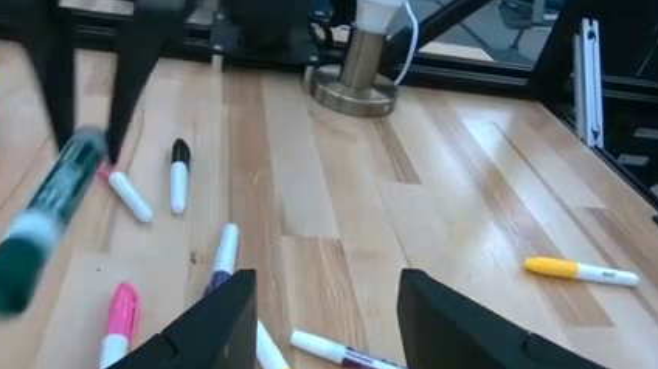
Input: Which is nearer to us in this shot, pixel 579,267 or pixel 495,332?
Output: pixel 495,332
Input: what's the real distance pixel 31,13 to pixel 363,185
Output: 0.283m
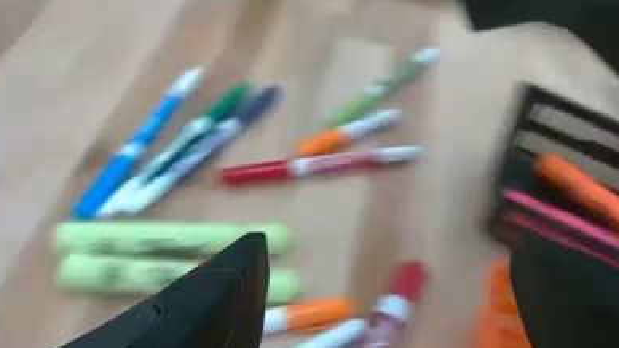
Input: Which is nearer to us in this shot, pixel 244,291 or pixel 428,109?
Output: pixel 244,291
Input: what's the real distance pixel 428,109 to pixel 465,198
Output: 0.083m
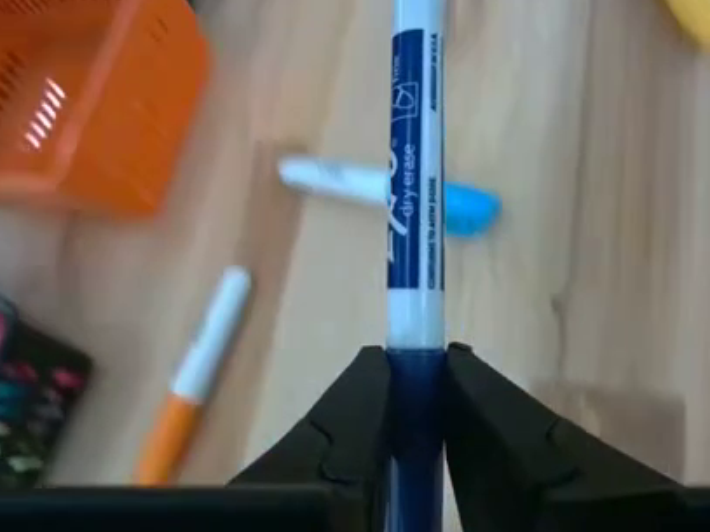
Input: Which is nearer to us in this shot, pixel 461,457 or pixel 152,56?
Output: pixel 461,457
Input: what's the real distance pixel 285,185 to pixel 77,403
Output: 0.123m
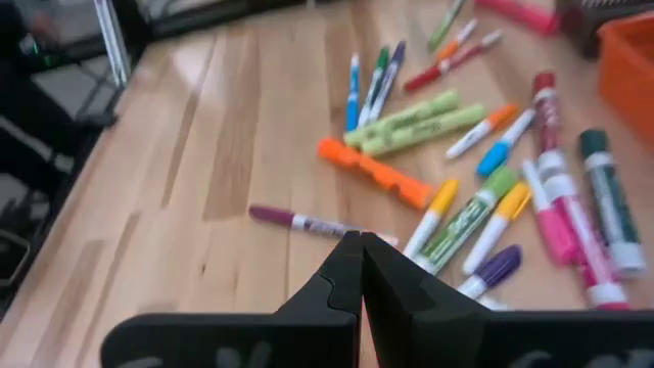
Input: Which is nearer to us in this shot, pixel 409,280 or pixel 563,295?
Output: pixel 409,280
Input: what's the real distance pixel 559,138 to pixel 563,295
Output: 0.126m
